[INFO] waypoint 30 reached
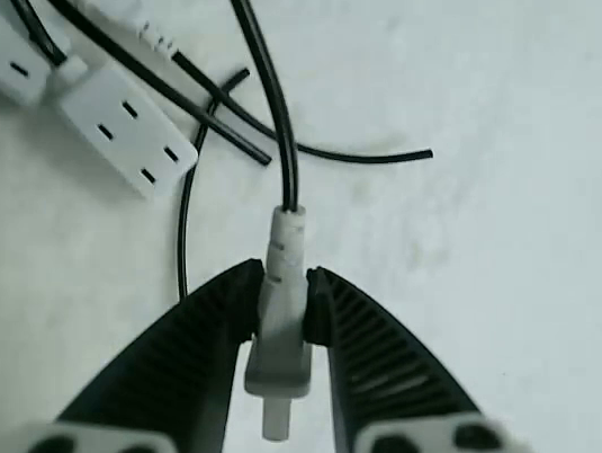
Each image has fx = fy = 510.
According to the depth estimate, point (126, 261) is 214 millimeters from the camera.
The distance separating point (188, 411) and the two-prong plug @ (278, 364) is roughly 42 millimeters.
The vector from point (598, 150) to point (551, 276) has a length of 78 millimeters.
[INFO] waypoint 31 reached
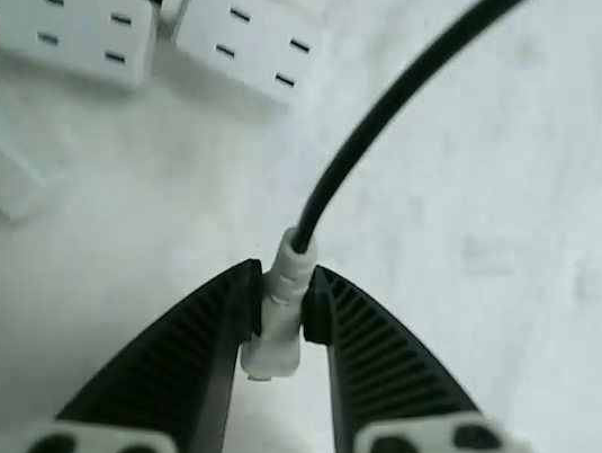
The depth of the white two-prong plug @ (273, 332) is 135 millimeters.
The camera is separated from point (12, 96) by 197 millimeters.
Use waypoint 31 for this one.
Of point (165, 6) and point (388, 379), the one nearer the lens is point (388, 379).
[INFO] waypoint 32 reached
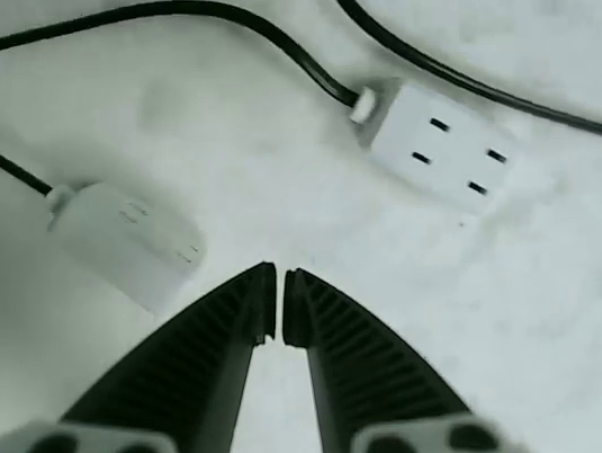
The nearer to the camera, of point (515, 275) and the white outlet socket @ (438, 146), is the white outlet socket @ (438, 146).
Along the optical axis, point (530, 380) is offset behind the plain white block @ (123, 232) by 50 millimeters.
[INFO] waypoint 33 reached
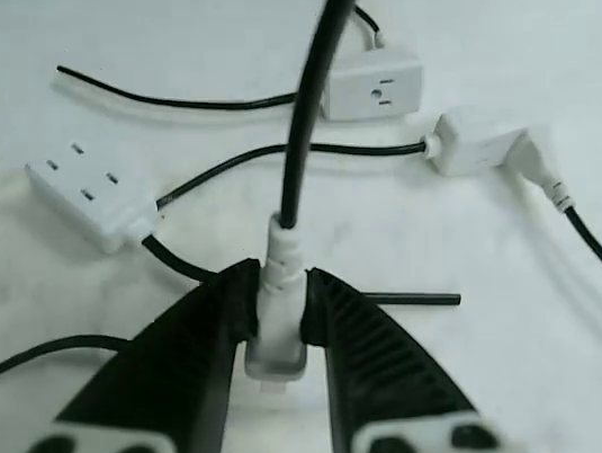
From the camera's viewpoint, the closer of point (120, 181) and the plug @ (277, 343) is the plug @ (277, 343).
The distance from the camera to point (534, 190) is 238 millimeters.
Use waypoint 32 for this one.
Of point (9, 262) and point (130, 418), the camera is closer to point (130, 418).
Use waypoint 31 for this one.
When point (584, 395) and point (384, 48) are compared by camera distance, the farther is point (584, 395).
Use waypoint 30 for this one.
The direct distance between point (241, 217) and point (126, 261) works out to 51 millimeters.
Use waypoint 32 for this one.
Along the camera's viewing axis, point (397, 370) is 95 millimeters out.
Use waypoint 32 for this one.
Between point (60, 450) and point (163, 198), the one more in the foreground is point (60, 450).
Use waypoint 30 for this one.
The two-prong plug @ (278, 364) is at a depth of 125 millimeters.
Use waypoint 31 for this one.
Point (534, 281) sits 213 millimeters from the camera.
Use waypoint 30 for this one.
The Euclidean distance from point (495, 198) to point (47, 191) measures 213 millimeters.
